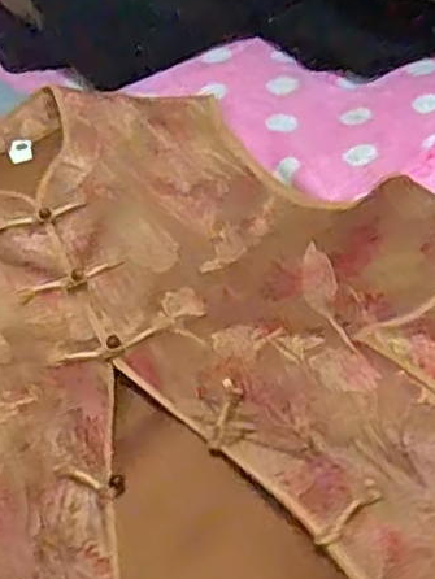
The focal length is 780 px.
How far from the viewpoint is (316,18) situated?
31.43 inches

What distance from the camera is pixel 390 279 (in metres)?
0.505

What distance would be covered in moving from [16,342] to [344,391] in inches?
9.67

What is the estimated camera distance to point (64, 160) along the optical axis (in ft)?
2.280

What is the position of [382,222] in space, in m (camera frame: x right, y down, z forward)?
(0.119, -0.048, 0.561)

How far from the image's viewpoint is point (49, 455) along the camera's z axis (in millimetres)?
449

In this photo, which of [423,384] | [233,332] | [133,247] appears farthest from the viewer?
[133,247]

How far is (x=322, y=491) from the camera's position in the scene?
44.7 centimetres

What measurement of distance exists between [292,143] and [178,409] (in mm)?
299

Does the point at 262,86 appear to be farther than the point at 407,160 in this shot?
Yes

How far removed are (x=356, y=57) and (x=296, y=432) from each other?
18.93 inches

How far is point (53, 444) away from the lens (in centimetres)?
45.6

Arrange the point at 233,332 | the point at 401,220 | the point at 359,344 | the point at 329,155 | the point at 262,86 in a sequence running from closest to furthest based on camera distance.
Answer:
1. the point at 359,344
2. the point at 233,332
3. the point at 401,220
4. the point at 329,155
5. the point at 262,86

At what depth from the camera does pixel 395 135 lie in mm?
698

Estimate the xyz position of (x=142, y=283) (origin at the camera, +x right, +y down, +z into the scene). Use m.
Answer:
(-0.056, -0.005, 0.587)

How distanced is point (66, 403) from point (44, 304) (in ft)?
0.400

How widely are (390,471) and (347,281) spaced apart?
0.150 metres

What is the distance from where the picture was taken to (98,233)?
62.8 centimetres

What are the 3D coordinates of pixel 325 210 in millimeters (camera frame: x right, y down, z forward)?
(84, -61, 604)

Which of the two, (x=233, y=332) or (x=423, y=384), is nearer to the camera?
(x=423, y=384)

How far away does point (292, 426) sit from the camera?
44.5 centimetres

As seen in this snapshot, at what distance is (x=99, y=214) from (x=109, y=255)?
0.049m

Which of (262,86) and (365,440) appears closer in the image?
(365,440)
